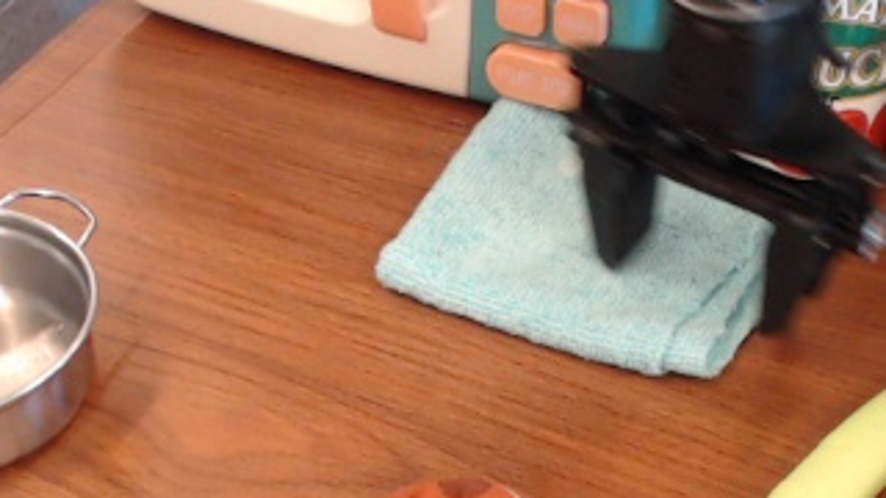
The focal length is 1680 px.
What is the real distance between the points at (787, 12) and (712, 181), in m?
0.067
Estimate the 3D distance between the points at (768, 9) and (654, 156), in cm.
7.6
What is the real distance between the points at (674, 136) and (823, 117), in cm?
4.6
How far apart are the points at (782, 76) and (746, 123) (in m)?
0.018
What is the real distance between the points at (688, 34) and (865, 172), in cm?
6.1
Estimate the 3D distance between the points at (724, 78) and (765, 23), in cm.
2.4
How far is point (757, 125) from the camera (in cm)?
46.9
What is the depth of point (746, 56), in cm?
44.6
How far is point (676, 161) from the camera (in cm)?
49.6
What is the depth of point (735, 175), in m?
0.486
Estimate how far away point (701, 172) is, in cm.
49.3
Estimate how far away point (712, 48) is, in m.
0.451
